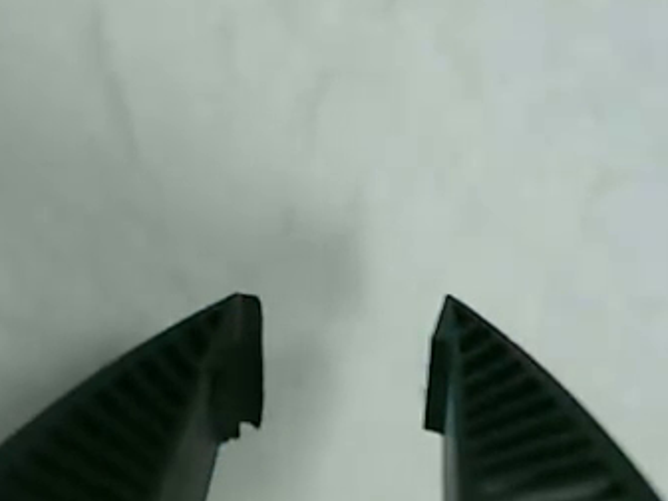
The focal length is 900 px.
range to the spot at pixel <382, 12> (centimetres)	15
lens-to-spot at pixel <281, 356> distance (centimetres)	14
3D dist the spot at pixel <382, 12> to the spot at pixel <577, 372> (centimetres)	7
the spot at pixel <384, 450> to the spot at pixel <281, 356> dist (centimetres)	2
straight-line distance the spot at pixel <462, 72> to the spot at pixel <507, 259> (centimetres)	3
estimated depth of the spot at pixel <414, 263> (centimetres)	15
